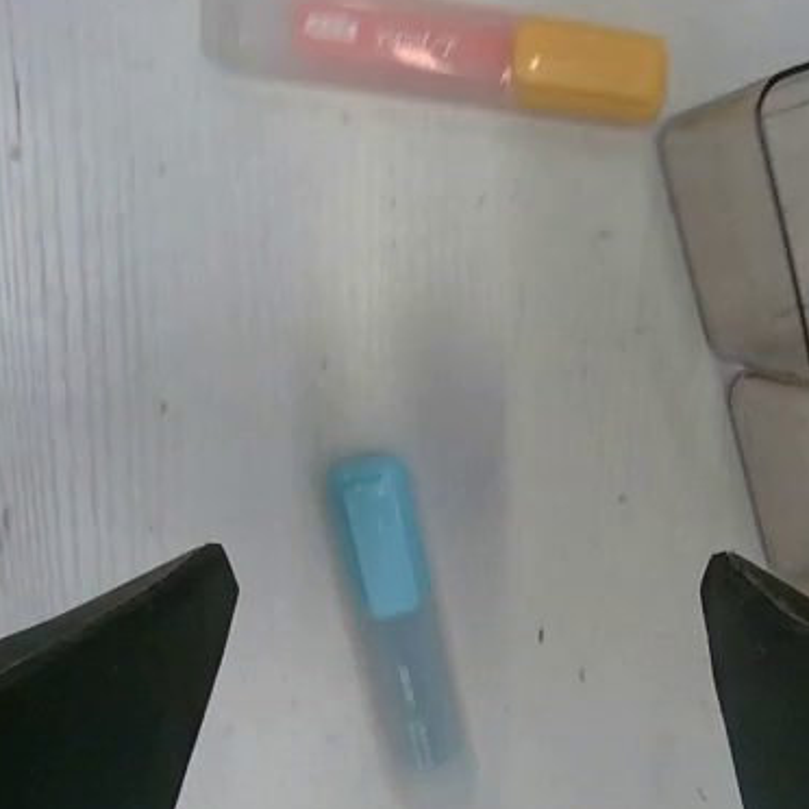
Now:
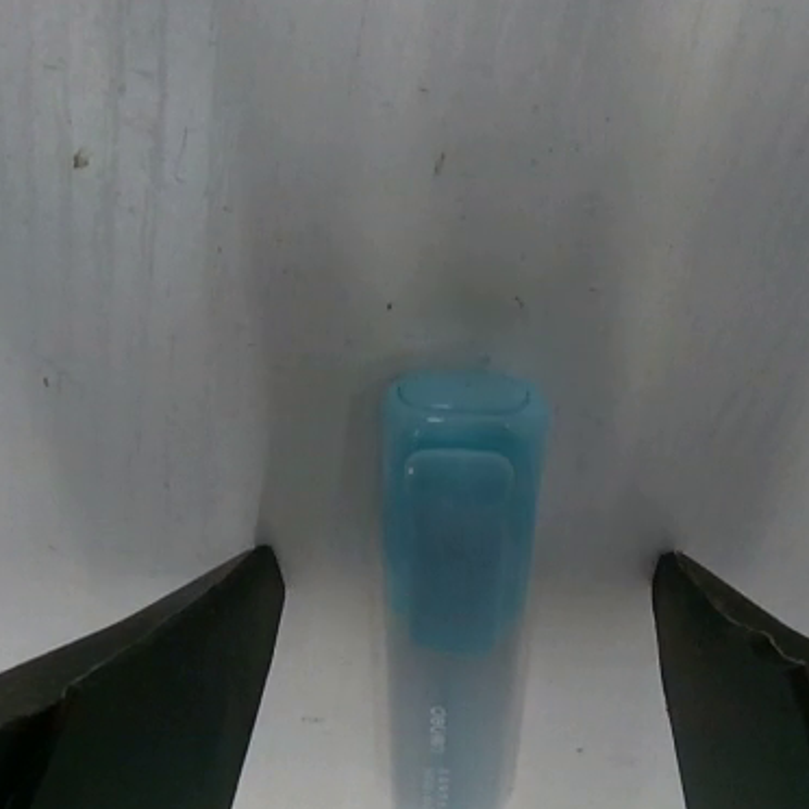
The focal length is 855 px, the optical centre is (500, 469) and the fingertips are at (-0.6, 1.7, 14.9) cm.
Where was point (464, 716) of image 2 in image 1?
[425, 669]
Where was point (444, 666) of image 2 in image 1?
[399, 629]
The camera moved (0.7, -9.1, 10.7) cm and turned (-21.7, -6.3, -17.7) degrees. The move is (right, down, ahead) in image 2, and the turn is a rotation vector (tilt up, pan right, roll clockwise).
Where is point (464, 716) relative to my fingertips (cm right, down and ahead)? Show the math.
In image 1: (425, 669)
Lens distortion: small
Corrected for the turn = (425, 669) rotated by (21.7, 6.3, 17.7) degrees = (513, 328)
Disparity in y = 328 − 716 = -388 px
Pixels from centre = 328 − 469 = -141 px
Depth = (focal length × move down − pixels from centre × move ahead) ÷ disparity = (855 × (-9.1) − (-141) × 10.7) ÷ (-388) = (-7780.5 − (-1508.7)) ÷ (-388) = -6271.8 ÷ (-388) = 16.2 cm
Right of the camera = (x − centre x) × depth ÷ focal length = (464 − 500) × 16.2 ÷ 855 = -0.7 cm
Down from the camera = (y − centre y) × depth ÷ focal length = (716 − 469) × 16.2 ÷ 855 = 4.7 cm
Offset = (right, down, depth) − fingertips = (-0.7, 4.7, 16.2) − (-0.6, 1.7, 14.9) = (-0.1, 3.0, 1.3) cm
Would the fingertips close on that exact spot? no
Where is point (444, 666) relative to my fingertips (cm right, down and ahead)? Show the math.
In image 1: (399, 629)
Lens distortion: small
Corrected for the turn = (399, 629) rotated by (21.7, 6.3, 17.7) degrees = (499, 282)
Disparity in y = 282 − 666 = -384 px
Pixels from centre = 282 − 469 = -187 px
Depth = (focal length × move down − pixels from centre × move ahead) ÷ disparity = (855 × (-9.1) − (-187) × 10.7) ÷ (-384) = (-7780.5 − (-2000.9)) ÷ (-384) = -5779.6 ÷ (-384) = 15.1 cm
Right of the camera = (x − centre x) × depth ÷ focal length = (444 − 500) × 15.1 ÷ 855 = -1.0 cm
Down from the camera = (y − centre y) × depth ÷ focal length = (666 − 469) × 15.1 ÷ 855 = 3.5 cm
Offset = (right, down, depth) − fingertips = (-1.0, 3.5, 15.1) − (-0.6, 1.7, 14.9) = (-0.4, 1.8, 0.2) cm
Would the fingertips close on that exact spot? maybe
